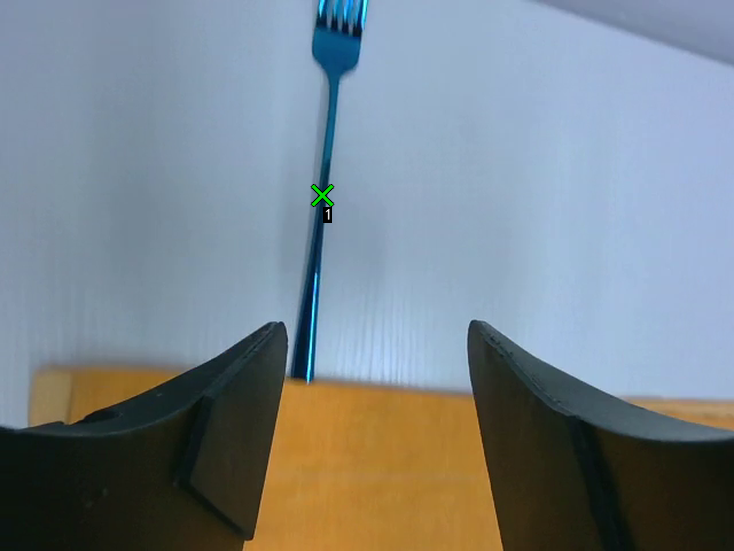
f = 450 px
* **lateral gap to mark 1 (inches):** left by 1
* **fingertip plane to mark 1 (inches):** 4
